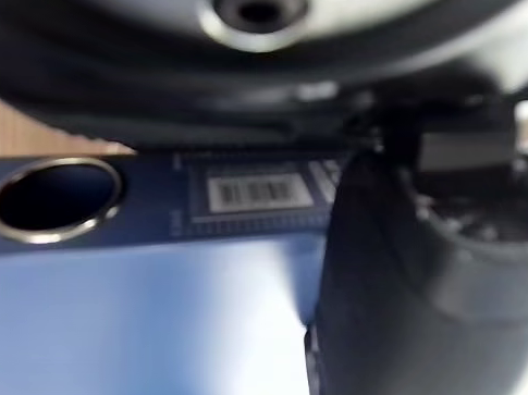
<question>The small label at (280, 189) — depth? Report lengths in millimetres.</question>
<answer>60</answer>
